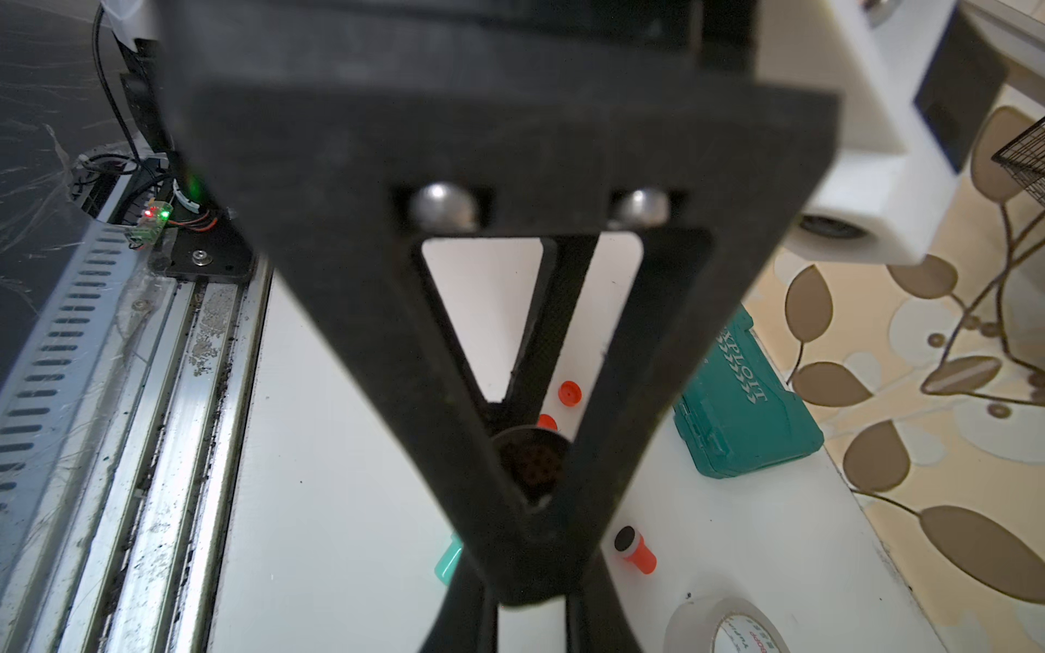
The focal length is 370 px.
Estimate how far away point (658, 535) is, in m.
0.363
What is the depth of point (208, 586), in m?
0.233
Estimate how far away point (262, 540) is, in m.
0.253
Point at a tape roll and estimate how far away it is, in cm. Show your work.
Location: (713, 624)
Endpoints: (668, 625), (772, 625)
Apparent span = 772 - 668 = 104 px
Actual span ~ 8.8 cm
Depth = focal length * actual span / apparent span = 370 * 8.8 / 104 = 31.3 cm
